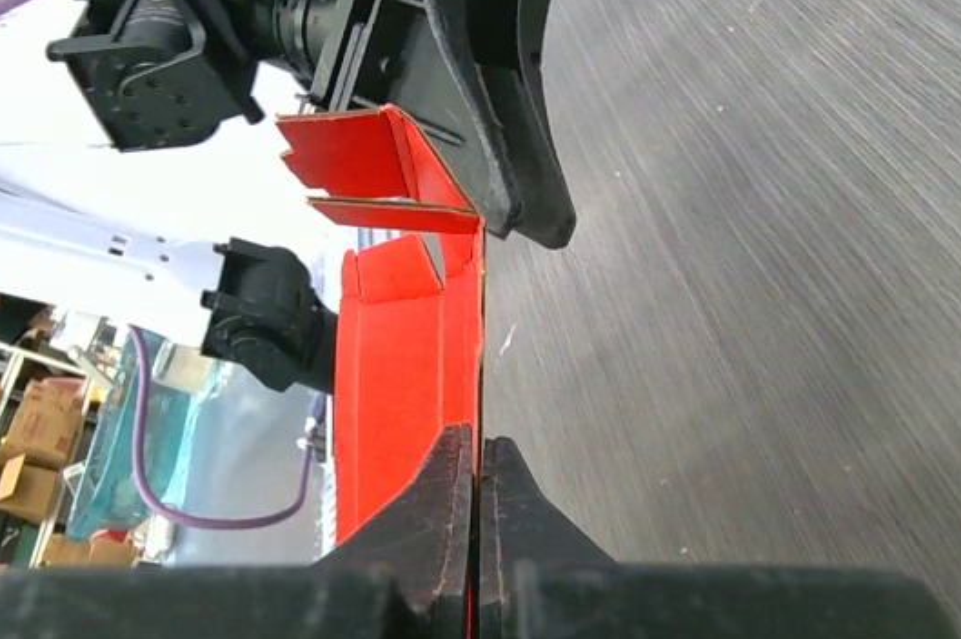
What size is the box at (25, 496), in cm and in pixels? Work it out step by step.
Physical size ≈ 26.0 cm
Opposite edges: (18, 516), (36, 466)
Apparent size = √((36 − 18)² + (516 − 466)²) = 53 px
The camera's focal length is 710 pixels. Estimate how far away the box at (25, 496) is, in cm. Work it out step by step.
Distance = focal length × physical size ÷ apparent size = 710 × 26.0 ÷ 53 = 348.3 cm
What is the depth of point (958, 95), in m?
0.285
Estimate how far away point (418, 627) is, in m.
0.047
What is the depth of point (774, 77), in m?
0.367
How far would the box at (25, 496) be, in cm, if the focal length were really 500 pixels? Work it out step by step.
Distance = focal length × physical size ÷ apparent size = 500 × 26.0 ÷ 53 = 245.3 cm
